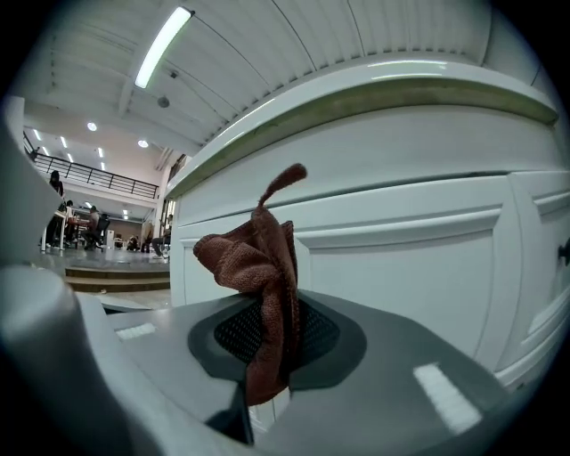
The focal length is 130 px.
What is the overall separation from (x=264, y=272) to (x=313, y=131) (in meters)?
0.167

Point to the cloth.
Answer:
[259, 268]

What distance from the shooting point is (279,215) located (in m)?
0.154

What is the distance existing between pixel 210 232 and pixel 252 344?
0.634ft

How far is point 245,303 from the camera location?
0.077m

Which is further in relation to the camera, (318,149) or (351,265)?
(318,149)

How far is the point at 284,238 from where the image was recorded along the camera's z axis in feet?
0.252

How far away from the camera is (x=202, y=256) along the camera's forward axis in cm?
9.4

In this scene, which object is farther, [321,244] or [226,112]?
[226,112]

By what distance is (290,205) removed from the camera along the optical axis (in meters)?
0.148

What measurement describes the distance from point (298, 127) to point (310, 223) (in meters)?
0.123

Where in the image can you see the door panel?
(419, 268)

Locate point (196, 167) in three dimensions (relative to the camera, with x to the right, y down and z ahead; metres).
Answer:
(-0.173, -0.109, 0.225)

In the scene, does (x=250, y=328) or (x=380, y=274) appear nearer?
(x=250, y=328)

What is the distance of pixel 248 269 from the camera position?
0.085 metres

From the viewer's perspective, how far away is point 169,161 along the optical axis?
15.014 feet

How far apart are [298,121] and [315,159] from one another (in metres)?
0.056

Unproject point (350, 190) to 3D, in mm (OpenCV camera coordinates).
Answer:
(63, -32, 119)

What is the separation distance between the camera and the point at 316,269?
5.06 inches
